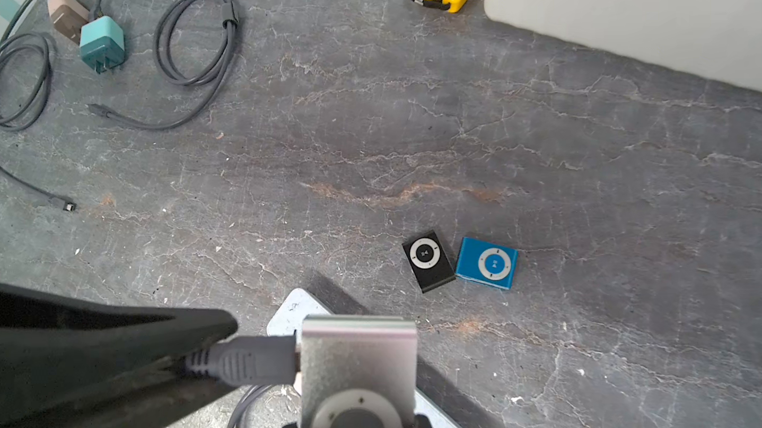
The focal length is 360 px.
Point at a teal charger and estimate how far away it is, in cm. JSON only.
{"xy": [101, 43], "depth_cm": 40.1}
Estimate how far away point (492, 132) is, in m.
0.298
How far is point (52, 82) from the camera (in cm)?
44.4
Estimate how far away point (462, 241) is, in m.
0.277
